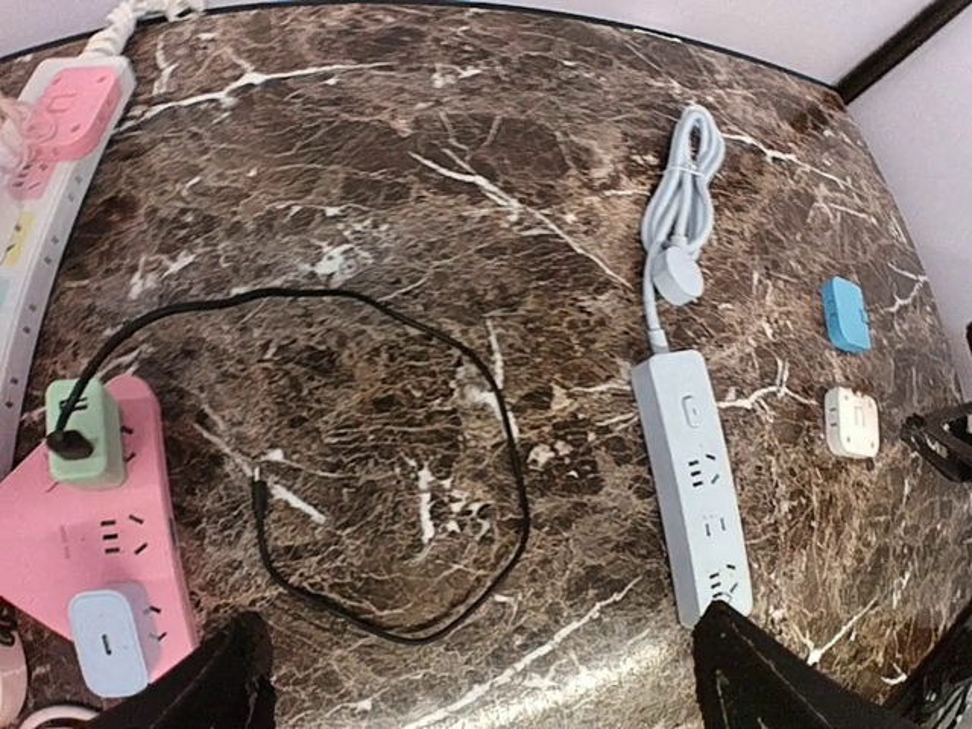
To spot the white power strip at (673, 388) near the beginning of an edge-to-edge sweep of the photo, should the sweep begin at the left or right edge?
Right.

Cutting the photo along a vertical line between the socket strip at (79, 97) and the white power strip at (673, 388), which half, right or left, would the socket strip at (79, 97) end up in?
Left.

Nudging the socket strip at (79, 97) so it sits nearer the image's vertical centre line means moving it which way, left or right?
Right.

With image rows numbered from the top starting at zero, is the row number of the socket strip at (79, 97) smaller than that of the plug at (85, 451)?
Yes.

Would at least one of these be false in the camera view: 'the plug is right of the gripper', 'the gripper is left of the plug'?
Yes.

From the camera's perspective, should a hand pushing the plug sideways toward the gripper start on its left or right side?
Left.

